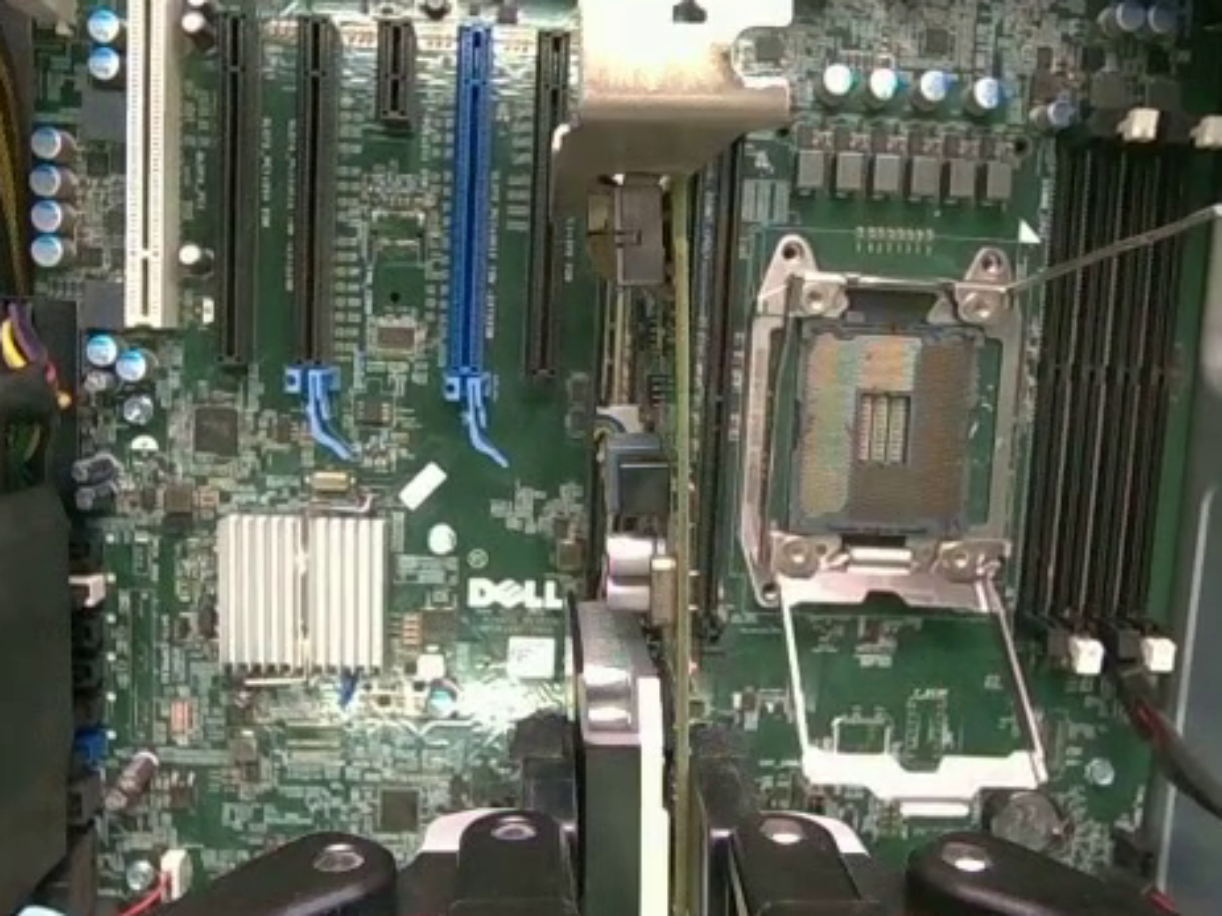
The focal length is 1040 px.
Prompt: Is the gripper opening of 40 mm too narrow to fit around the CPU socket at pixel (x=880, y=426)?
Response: yes

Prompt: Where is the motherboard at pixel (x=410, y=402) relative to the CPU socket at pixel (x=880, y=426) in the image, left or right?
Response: left

